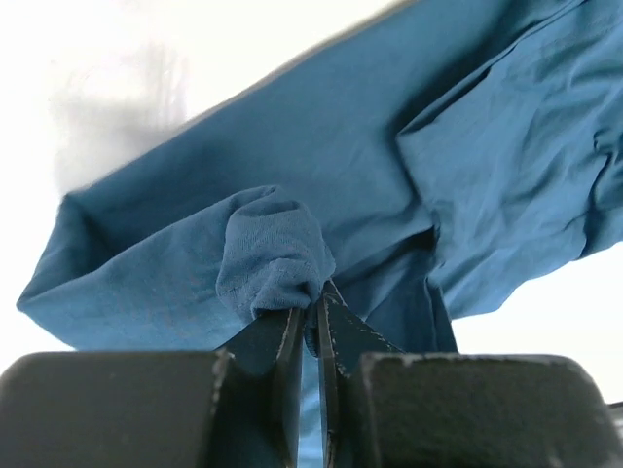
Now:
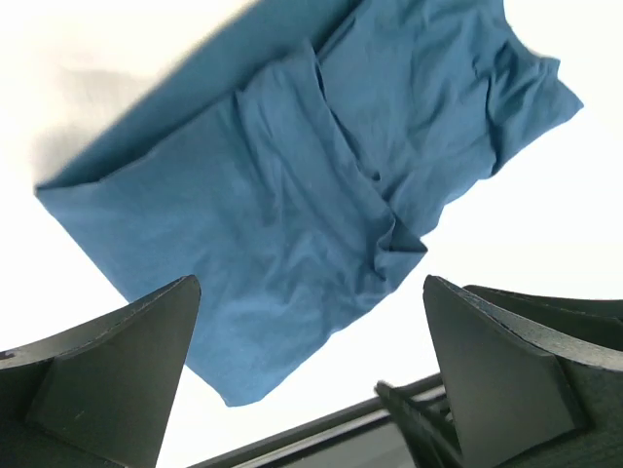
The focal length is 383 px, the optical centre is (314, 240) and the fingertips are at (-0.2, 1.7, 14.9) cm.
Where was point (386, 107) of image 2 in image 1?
[488, 172]
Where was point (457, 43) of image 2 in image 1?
[593, 112]
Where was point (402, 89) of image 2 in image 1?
[511, 152]
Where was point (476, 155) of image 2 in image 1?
[568, 239]
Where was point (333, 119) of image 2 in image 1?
[429, 179]
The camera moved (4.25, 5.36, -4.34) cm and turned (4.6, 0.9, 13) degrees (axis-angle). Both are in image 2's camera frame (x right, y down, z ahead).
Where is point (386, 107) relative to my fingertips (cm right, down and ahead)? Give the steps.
Match in image 1: (488, 172)
Lens distortion: small
Corrected for the turn = (488, 172) rotated by (-4.6, -0.9, -13) degrees = (462, 168)
Disparity in x = 462 - 386 = 76 px
Pixels from centre = 462 - 314 = 148 px
Depth = (focal length * move right - pixels from centre * move ahead) / disparity = (383 * 4.25 - 148 * (-4.34)) / 76 = (1627.75 - (-642.32)) / 76 = 2270.07 / 76 = 29.9 cm
Right of the camera = (x - centre x) * depth / focal length = (386 - 314) * 29.9 / 383 = 5.6 cm
Down from the camera = (y - centre y) * depth / focal length = (107 - 240) * 29.9 / 383 = -10.4 cm
From the fingertips = (right, down, depth) - fingertips = (5.6, -10.4, 29.9) - (-0.2, 1.7, 14.9) = (5.8, -12.1, 15.0) cm
Between the fingers? no
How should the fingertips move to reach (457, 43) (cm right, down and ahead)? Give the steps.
Match in image 1: (593, 112)
Lens distortion: small
Corrected for the turn = (593, 112) rotated by (-4.6, -0.9, -13) degrees = (545, 90)
Disparity in x = 545 - 457 = 88 px
Pixels from centre = 545 - 314 = 231 px
Depth = (focal length * move right - pixels from centre * move ahead) / disparity = (383 * 4.25 - 231 * (-4.34)) / 88 = (1627.75 - (-1002.54)) / 88 = 2630.29 / 88 = 29.9 cm
Right of the camera: about 11.3 cm
Down from the camera: about -15.5 cm
From the fingertips = (right, down, depth) - fingertips = (11.3, -15.5, 29.9) - (-0.2, 1.7, 14.9) = (11.5, -17.2, 15.0) cm
Between the fingers? no
